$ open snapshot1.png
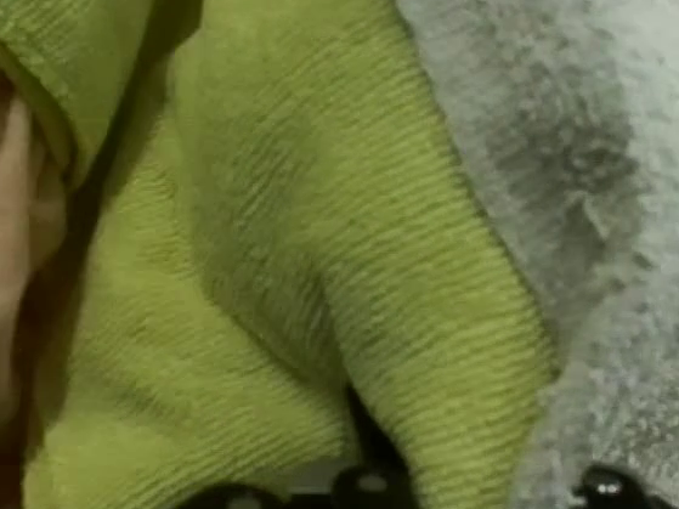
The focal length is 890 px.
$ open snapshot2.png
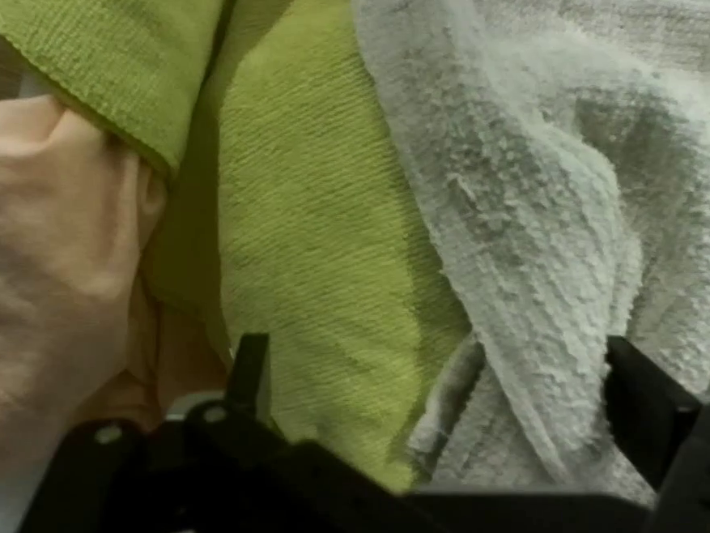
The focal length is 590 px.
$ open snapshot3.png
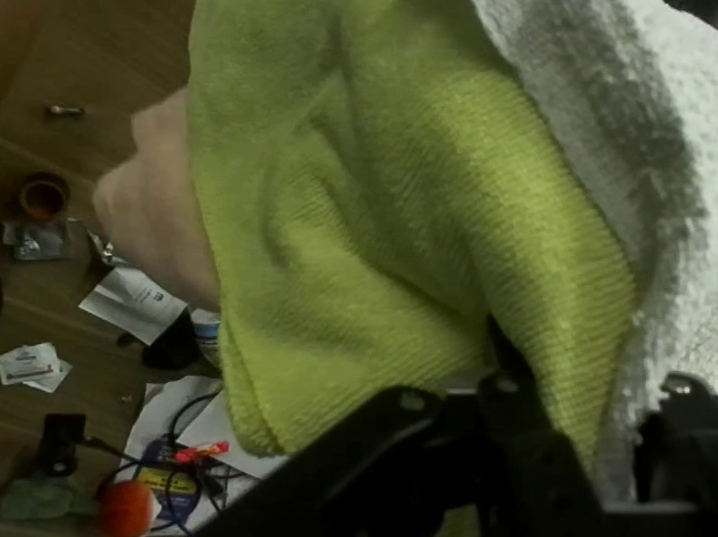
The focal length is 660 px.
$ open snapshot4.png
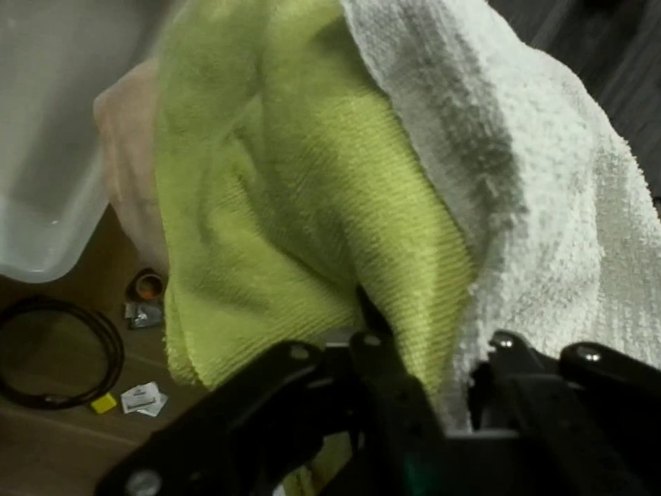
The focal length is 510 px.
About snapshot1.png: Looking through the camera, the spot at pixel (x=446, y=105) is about fourteen centimetres away.
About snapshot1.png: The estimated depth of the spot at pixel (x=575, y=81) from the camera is thirteen centimetres.
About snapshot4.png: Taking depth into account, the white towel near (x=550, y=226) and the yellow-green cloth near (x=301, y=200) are six centimetres apart.
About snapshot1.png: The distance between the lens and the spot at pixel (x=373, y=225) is fourteen centimetres.
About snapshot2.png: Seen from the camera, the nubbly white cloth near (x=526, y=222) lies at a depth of fifteen centimetres.
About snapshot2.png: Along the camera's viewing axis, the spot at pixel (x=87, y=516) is eight centimetres out.
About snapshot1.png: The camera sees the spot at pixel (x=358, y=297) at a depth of fourteen centimetres.
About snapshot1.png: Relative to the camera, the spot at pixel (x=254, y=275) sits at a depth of fifteen centimetres.
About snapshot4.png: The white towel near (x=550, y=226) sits twelve centimetres from the camera.
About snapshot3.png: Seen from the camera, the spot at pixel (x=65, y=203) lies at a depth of seventy-nine centimetres.
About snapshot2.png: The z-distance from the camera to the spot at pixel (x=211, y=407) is eleven centimetres.
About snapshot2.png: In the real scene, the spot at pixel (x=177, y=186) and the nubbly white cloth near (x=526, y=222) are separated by thirteen centimetres, point to point.
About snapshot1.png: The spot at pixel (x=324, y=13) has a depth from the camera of fifteen centimetres.
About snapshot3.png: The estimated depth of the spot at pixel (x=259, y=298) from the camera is sixteen centimetres.
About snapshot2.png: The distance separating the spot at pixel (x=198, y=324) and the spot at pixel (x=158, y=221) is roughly six centimetres.
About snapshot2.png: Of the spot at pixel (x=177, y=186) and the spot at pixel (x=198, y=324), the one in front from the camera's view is the spot at pixel (x=177, y=186).
